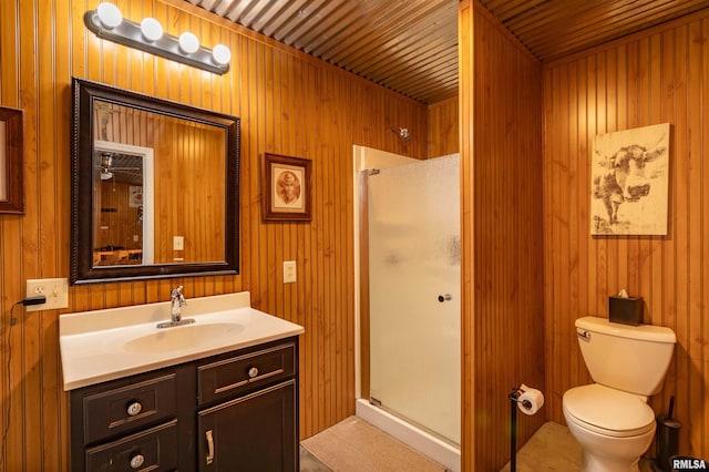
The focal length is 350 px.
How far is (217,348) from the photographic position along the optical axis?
1.28 meters

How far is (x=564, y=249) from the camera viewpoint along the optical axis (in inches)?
92.0

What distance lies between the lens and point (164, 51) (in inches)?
65.1

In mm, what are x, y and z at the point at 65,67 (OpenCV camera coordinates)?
(-1181, -691, 1439)

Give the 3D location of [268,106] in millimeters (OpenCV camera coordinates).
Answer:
(-499, -749, 2043)

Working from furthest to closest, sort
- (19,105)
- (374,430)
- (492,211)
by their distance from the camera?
(374,430), (492,211), (19,105)

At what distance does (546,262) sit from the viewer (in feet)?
7.95

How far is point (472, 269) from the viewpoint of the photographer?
1747mm

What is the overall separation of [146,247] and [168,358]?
68 centimetres

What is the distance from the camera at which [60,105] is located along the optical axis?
143 cm

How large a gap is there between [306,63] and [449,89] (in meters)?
1.19

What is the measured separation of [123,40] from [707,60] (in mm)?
2875

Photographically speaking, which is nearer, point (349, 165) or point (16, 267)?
point (16, 267)

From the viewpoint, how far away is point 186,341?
1.61 metres

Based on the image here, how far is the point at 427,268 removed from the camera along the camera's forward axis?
2129 millimetres

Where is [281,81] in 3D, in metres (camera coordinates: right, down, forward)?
(-0.43, -0.92, 2.10)

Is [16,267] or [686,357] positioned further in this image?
[686,357]

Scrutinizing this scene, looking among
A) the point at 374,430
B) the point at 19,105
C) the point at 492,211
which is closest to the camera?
the point at 19,105

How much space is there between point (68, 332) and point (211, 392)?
0.67 meters

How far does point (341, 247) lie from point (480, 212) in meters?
0.99

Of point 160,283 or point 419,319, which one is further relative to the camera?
point 419,319

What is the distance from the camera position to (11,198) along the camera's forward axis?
4.34 feet

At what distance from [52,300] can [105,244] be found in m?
0.28
